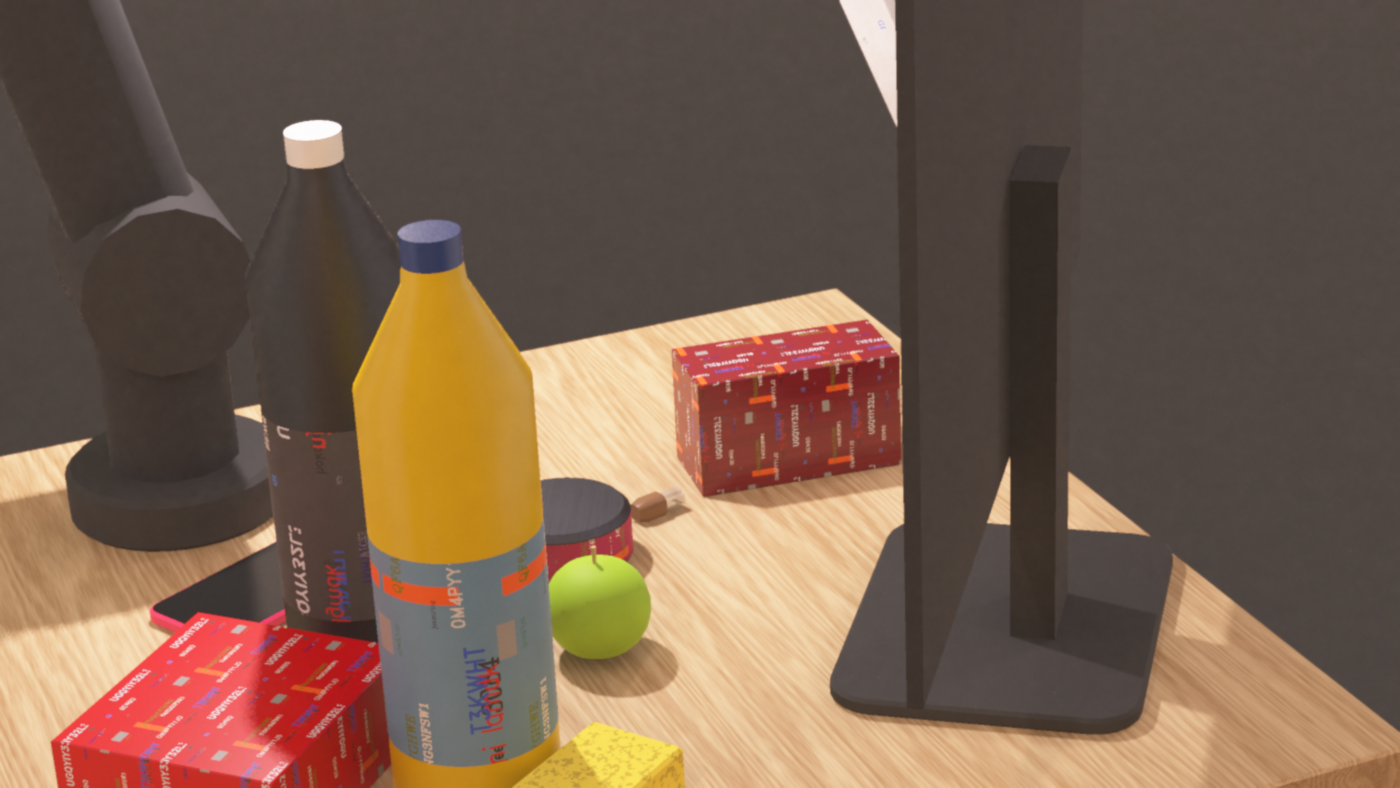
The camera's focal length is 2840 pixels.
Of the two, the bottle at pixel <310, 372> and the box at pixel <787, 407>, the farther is the box.
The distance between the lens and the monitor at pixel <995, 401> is 1.48 metres.
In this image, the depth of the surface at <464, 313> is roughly 1.36 metres.
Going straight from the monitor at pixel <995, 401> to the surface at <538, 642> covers 0.27 metres.
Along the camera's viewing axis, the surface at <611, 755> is 1.45 metres out.
